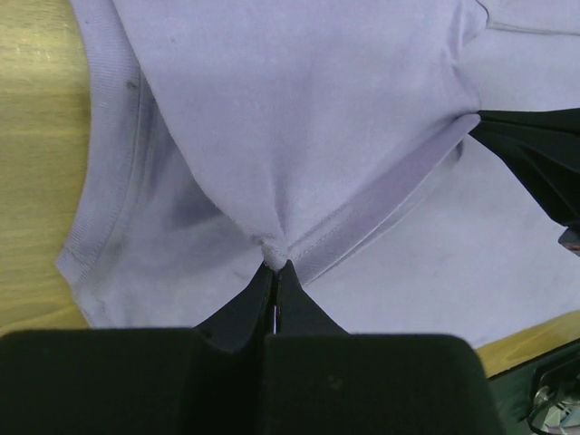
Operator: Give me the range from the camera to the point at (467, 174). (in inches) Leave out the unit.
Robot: 10.4
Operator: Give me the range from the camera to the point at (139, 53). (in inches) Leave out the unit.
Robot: 5.8
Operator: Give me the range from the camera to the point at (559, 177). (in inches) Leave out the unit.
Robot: 7.2
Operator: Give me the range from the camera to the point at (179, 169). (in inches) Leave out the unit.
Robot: 6.8
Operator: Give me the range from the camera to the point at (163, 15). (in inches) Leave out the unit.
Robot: 5.8
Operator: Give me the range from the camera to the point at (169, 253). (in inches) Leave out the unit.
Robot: 7.1
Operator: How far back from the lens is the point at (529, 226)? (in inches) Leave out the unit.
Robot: 12.8
